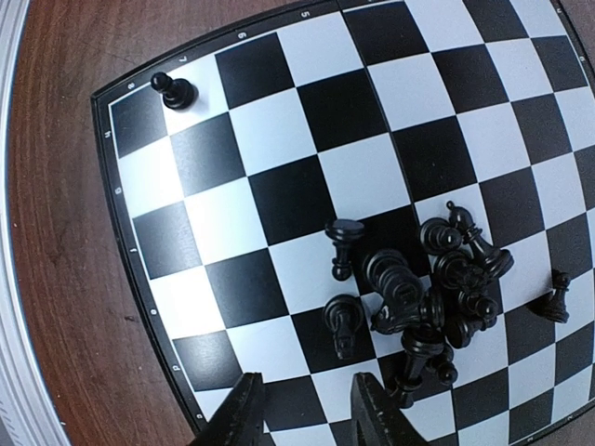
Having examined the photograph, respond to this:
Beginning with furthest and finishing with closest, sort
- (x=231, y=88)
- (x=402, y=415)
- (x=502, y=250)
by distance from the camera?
(x=231, y=88) → (x=502, y=250) → (x=402, y=415)

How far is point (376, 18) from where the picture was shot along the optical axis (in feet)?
0.41

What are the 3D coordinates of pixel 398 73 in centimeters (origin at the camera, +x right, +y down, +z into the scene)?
(4.2, -6.5, 12.5)

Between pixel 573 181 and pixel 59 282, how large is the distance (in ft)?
1.02

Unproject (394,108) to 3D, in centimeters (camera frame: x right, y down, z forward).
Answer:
(4.0, -4.8, 12.6)

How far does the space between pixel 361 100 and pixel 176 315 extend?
0.429ft

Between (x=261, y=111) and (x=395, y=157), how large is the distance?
0.06 metres

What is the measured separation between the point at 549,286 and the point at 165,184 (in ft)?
0.64

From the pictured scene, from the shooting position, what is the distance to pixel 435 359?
121 mm

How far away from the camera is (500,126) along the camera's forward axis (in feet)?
0.40

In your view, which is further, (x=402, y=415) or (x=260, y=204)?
(x=260, y=204)

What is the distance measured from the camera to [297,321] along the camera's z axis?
0.441 feet

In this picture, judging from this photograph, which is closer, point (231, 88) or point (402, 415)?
point (402, 415)

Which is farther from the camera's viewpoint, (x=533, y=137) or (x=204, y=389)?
(x=204, y=389)

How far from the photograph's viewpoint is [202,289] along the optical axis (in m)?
0.14

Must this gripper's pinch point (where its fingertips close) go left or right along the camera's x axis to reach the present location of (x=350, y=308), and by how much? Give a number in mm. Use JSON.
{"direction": "right", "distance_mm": 18}

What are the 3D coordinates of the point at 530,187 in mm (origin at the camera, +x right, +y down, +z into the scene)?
(107, -16, 120)

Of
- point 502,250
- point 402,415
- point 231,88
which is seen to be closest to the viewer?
point 402,415

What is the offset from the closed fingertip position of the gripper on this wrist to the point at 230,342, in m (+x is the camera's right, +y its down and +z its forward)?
(-0.035, 0.003, 0.046)

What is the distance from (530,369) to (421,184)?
117 mm

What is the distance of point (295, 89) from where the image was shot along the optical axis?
0.13m

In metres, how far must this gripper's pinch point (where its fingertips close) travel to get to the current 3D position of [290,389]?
0.05

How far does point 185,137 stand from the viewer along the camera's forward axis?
13.6cm

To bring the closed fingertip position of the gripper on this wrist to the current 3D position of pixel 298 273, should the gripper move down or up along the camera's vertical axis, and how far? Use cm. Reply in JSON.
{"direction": "up", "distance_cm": 3.2}

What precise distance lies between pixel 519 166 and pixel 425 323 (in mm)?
83

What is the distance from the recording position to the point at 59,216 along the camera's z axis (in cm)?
16.4

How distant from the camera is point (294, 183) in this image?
0.432 ft
